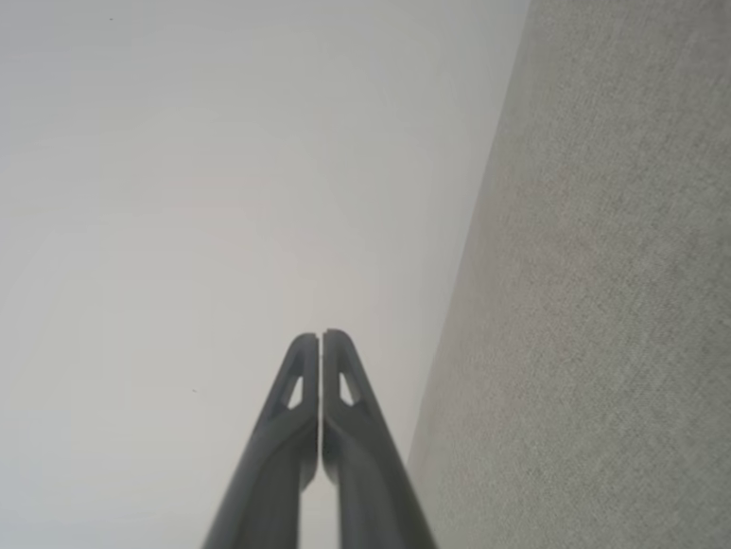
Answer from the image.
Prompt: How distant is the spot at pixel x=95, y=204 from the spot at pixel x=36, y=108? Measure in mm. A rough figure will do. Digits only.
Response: 114

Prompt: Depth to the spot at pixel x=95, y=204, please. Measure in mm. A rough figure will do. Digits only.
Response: 495

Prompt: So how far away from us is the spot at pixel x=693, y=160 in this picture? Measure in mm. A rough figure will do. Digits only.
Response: 180

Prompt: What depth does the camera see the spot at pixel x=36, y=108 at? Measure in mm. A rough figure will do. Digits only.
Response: 437

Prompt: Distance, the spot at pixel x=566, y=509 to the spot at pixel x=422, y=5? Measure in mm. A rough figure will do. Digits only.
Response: 447

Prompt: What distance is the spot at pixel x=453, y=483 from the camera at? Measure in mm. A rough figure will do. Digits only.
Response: 437

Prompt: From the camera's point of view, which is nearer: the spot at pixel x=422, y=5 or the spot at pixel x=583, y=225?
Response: spot at pixel x=583, y=225

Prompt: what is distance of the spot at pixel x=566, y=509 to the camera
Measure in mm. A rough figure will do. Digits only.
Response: 253

